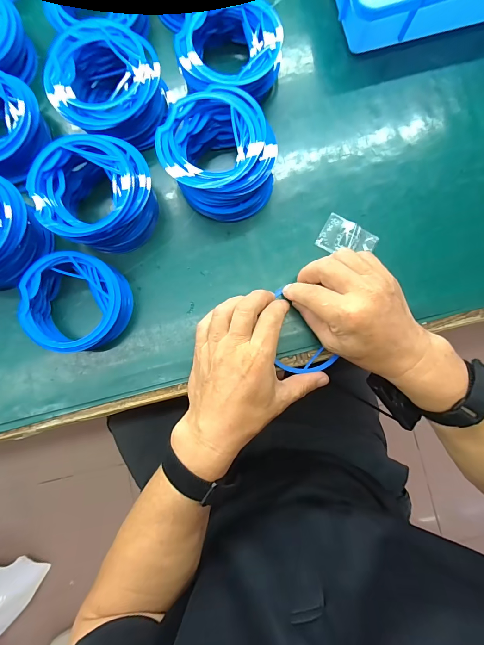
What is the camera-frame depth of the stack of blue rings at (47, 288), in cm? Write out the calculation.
Edge pixels: (18, 304), (134, 304)
Physical span across the line of sight ≈ 11.8 cm
Span in pixels = 134 − 18 = 116 px
Focal length ≈ 310 px
Distance = focal length × physical span ÷ span in pixels = 310 × 11.8 ÷ 116 = 31.5 cm
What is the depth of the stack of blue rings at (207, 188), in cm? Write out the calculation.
Edge pixels: (217, 87), (217, 220)
Physical span across the line of sight ≈ 13.7 cm
Span in pixels = 220 − 87 = 133 px
Distance = focal length × physical span ÷ span in pixels = 310 × 13.7 ÷ 133 = 31.9 cm
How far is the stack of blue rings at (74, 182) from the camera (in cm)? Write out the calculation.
Edge pixels: (28, 195), (156, 195)
Physical span across the line of sight ≈ 13.1 cm
Span in pixels = 156 − 28 = 128 px
Distance = focal length × physical span ÷ span in pixels = 310 × 13.1 ÷ 128 = 31.7 cm
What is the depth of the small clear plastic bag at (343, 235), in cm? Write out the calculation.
Edge pixels: (323, 225), (373, 251)
Physical span across the line of sight ≈ 6.0 cm
Span in pixels = √((373 − 323)² + (251 − 225)²) = 56 px
Distance = focal length × physical span ÷ span in pixels = 310 × 6.0 ÷ 56 = 33.2 cm
